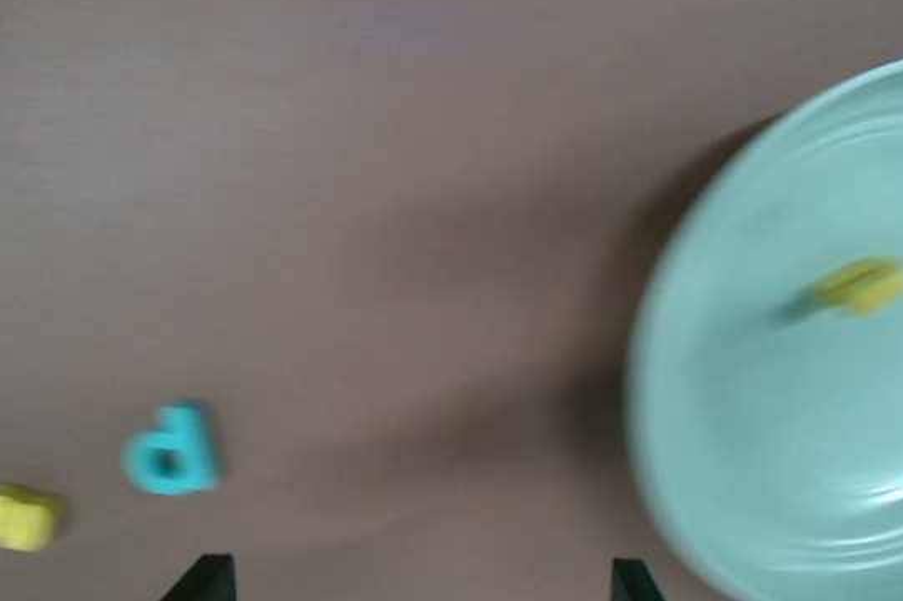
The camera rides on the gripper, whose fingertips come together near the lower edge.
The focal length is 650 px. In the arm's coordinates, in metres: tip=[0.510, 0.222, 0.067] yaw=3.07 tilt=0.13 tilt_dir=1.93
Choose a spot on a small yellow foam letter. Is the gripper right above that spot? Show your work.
Small yellow foam letter: at (865, 282)
Spot straight below the gripper: (428, 454)
Error right in the picture ≈ 0.144 m
Error up in the picture ≈ 0.062 m
Picture right, in the arm's axes = (cos(yaw), sin(yaw)) = (cos(3.07), sin(3.07)) = (-0.997, 0.072)
Picture up, in the arm's axes = (-sin(yaw), cos(yaw)) = (-0.072, -0.997)
Move = error right × picture right + error up × picture up = 0.144 × (-0.997, 0.072) + 0.062 × (-0.072, -0.997) = (-0.148, -0.051) m
Target = tip + move = (0.510, 0.222) + (-0.148, -0.051) = (0.362, 0.171) m
Distance to move = √((-0.148)² + (-0.051)²) = 0.157 m
Lined up (within 0.02 m)? 0.157 ≥ 0.02, so no
